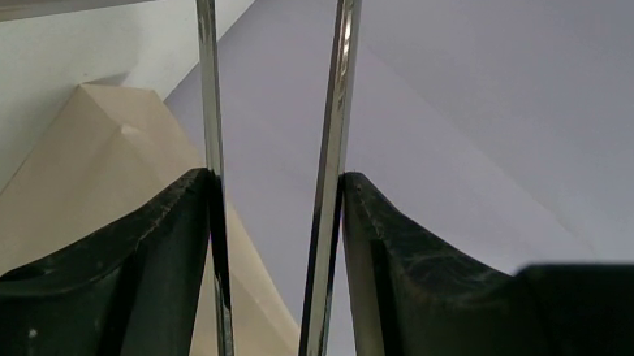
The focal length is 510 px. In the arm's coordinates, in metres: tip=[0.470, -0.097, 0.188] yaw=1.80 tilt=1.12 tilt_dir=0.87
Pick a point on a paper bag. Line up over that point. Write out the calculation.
Paper bag: at (116, 147)
Spot straight below the gripper: (275, 180)
Gap right in the picture ≈ -0.135 m
Gap up in the picture ≈ -0.313 m, ignoring height (the point only appears above the landing spot because of the viewpoint)
Picture right, in the arm's axes = (cos(yaw), sin(yaw)) = (cos(1.80), sin(1.80)) = (-0.227, 0.974)
Picture up, in the arm's axes = (-sin(yaw), cos(yaw)) = (-0.974, -0.227)
Move = gap right × picture right + gap up × picture up = -0.135 × (-0.227, 0.974) + (-0.313) × (-0.974, -0.227) = (0.336, -0.060) m
Target = tip + move = (0.470, -0.097) + (0.336, -0.060) = (0.806, -0.157) m
Distance to move = √(0.336² + (-0.060)²) = 0.341 m
Lined up to begin with (within 0.02 m)? 0.341 ≥ 0.02, so no
